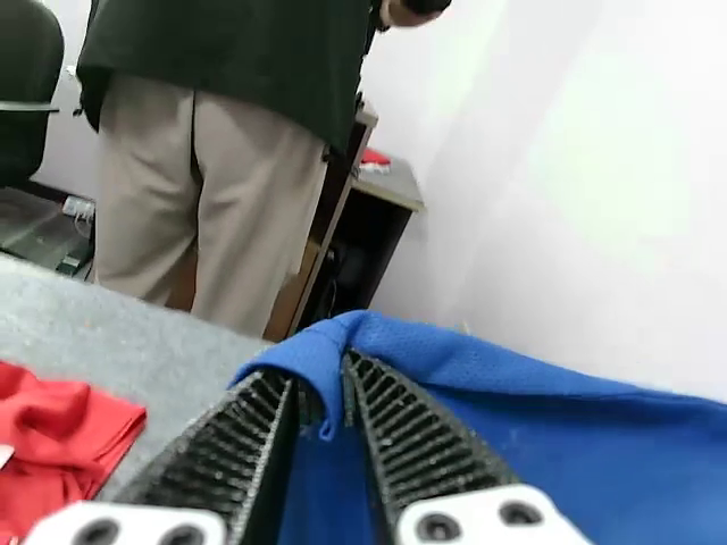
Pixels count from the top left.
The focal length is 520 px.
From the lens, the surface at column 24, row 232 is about 1.73 m away.
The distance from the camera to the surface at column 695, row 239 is 0.87 m.
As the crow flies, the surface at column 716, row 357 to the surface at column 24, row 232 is 1.91 m.
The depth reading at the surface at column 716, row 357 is 0.80 m.
